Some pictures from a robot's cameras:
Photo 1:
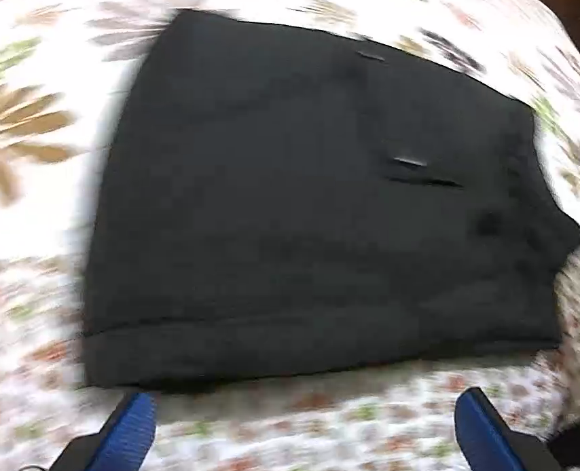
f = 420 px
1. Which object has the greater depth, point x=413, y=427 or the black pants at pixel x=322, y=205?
point x=413, y=427
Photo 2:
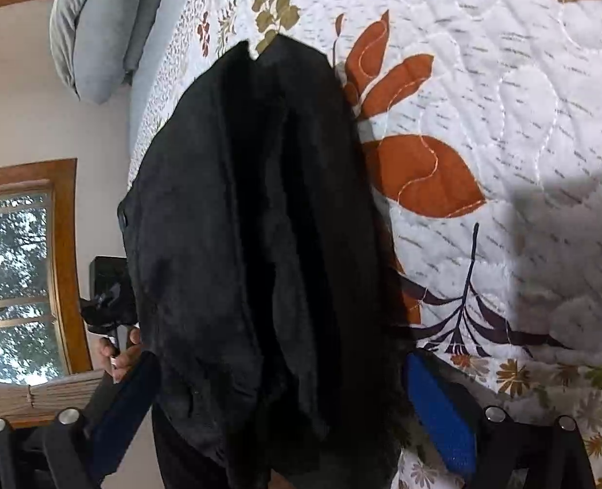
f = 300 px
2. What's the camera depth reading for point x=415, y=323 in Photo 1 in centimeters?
20.1 cm
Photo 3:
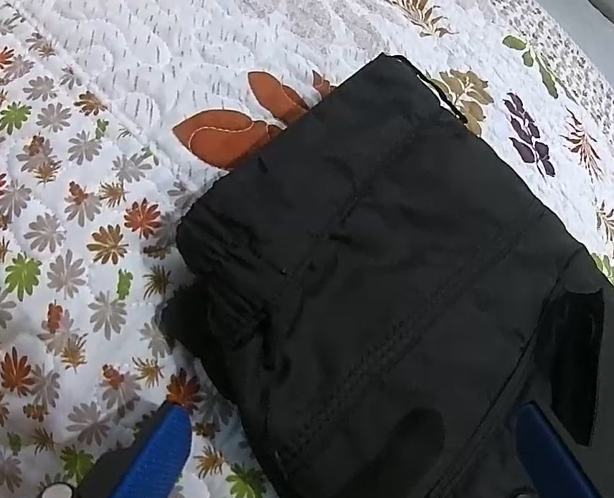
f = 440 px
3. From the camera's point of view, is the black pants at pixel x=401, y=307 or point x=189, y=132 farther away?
point x=189, y=132
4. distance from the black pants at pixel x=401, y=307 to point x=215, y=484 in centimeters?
8.3 cm
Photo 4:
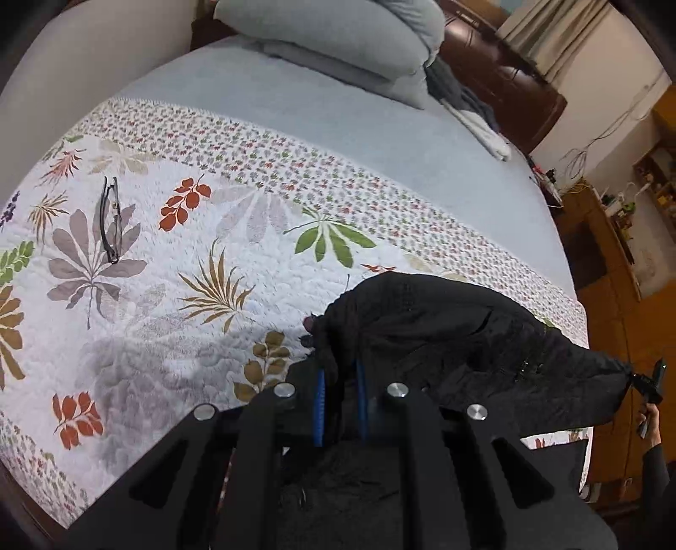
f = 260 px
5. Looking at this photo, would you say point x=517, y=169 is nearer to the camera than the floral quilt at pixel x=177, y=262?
nope
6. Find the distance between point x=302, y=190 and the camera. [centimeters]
40.5 cm
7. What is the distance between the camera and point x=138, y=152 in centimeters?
29.6 cm
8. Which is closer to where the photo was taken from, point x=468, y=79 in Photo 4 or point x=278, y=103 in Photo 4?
point x=278, y=103 in Photo 4
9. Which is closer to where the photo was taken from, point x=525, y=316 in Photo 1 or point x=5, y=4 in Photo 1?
point x=525, y=316 in Photo 1
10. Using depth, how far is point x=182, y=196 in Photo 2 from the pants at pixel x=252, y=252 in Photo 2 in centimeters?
3.4 cm
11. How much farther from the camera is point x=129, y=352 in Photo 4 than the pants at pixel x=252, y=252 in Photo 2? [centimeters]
10.6 cm
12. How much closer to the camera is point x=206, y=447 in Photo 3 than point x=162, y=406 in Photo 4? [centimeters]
6.4 cm
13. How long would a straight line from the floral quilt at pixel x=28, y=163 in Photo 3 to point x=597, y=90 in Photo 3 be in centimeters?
66.5 cm
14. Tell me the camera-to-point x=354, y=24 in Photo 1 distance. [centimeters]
41.1 cm
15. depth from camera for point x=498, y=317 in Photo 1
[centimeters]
22.1 cm
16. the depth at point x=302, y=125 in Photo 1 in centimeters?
21.3 cm
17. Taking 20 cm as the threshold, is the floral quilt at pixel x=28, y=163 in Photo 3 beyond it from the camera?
nope
